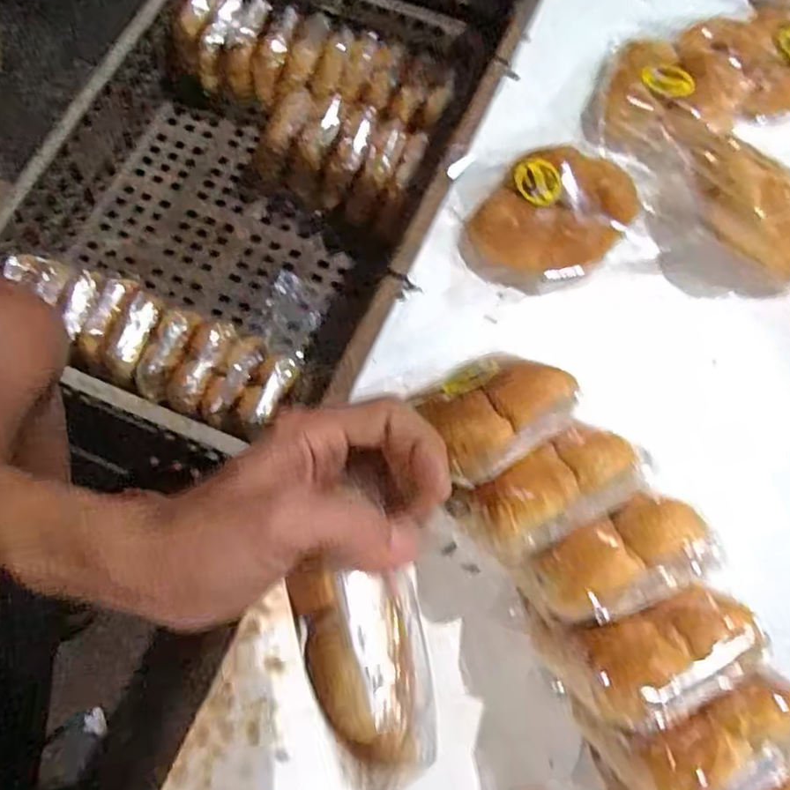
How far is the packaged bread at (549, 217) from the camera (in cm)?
54.5
